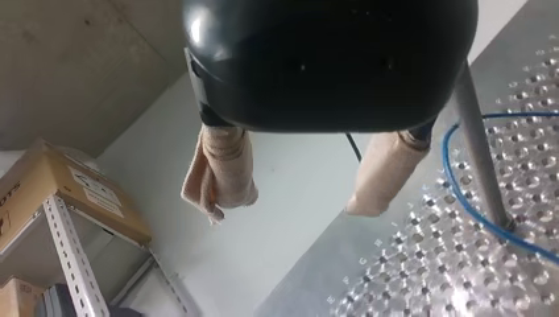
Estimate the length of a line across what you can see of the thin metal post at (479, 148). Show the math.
Physical size ≈ 1.1 cm
Edges: (468, 151), (488, 146)
Size in the image = √((488 − 468)² + (151 − 146)²) = 21 px
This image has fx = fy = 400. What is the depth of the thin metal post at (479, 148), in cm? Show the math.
Depth = focal length × physical size ÷ size in the image = 400 × 1.1 ÷ 21 = 21.0 cm
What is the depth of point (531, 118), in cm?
31.7
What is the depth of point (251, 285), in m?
1.24
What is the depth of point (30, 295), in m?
1.20
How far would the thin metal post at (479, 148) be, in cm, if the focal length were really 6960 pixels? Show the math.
Depth = focal length × physical size ÷ size in the image = 6960 × 1.1 ÷ 21 = 364.6 cm
